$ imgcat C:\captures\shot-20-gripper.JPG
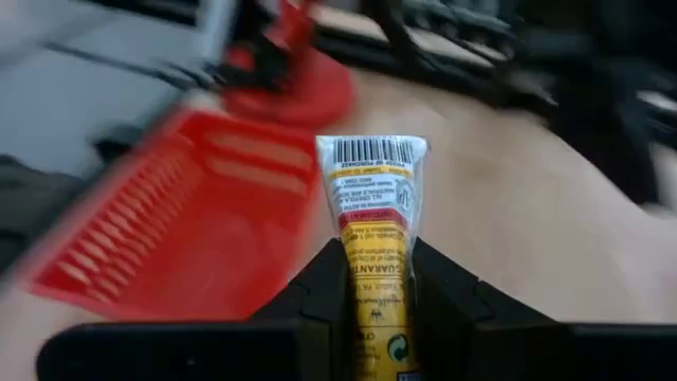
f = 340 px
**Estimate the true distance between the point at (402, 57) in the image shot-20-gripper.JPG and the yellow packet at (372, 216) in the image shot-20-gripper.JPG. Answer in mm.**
395

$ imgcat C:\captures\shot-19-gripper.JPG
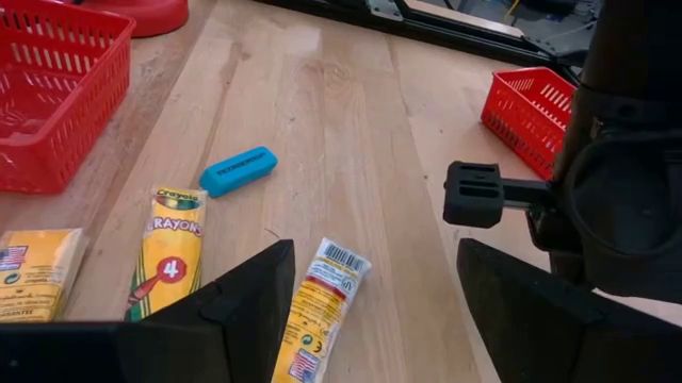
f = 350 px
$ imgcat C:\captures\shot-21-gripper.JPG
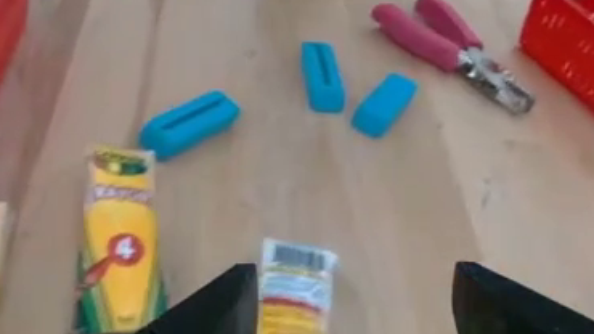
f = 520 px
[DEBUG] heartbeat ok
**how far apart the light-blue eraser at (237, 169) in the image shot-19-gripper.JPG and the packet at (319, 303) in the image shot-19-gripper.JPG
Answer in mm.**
119

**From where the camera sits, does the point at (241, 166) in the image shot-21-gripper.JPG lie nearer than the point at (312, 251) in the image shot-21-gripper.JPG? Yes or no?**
No

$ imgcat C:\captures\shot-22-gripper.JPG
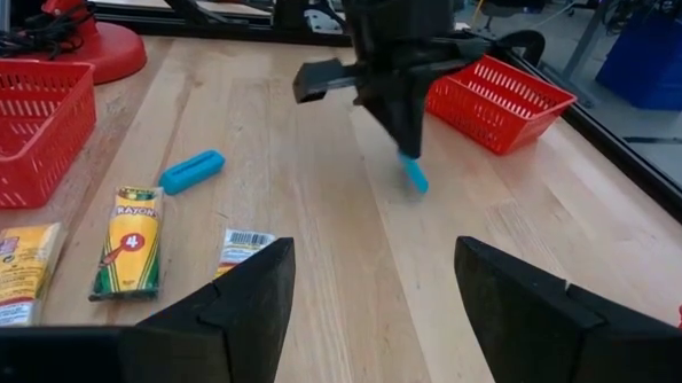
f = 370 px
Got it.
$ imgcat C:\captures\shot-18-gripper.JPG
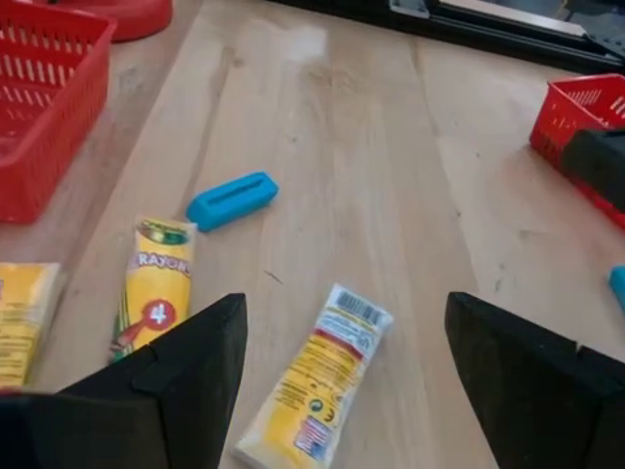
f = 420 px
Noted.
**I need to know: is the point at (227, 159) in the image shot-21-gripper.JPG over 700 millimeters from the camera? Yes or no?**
No

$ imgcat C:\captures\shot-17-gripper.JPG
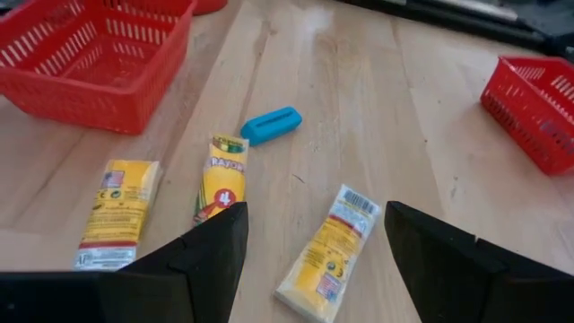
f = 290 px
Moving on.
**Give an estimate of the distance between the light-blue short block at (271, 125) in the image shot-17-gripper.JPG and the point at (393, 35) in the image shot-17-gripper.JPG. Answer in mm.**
307

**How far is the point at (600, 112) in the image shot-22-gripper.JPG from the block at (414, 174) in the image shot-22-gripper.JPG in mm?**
2836

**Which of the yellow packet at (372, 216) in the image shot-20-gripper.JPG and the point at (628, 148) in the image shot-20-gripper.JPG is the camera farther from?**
point at (628, 148) in the image shot-20-gripper.JPG

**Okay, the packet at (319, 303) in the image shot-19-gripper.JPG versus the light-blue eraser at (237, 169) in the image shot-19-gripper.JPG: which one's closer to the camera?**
packet

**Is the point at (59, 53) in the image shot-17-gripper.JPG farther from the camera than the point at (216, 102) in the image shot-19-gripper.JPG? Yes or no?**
No

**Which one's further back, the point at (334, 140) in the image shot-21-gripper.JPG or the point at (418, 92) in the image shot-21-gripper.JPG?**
point at (418, 92) in the image shot-21-gripper.JPG

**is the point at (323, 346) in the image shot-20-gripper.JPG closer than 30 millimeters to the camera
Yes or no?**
No

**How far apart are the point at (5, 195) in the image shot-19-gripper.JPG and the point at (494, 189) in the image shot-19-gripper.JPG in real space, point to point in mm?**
300

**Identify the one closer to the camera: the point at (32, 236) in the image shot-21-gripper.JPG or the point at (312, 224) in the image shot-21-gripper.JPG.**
point at (32, 236) in the image shot-21-gripper.JPG

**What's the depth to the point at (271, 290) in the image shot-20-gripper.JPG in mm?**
223

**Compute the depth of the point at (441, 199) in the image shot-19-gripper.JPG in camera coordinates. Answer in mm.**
305

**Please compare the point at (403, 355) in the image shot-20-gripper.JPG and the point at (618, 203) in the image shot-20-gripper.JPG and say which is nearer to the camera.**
point at (403, 355) in the image shot-20-gripper.JPG

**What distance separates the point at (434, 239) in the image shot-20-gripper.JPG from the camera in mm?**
277

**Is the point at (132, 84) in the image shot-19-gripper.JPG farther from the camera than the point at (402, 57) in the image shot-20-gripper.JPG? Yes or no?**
No

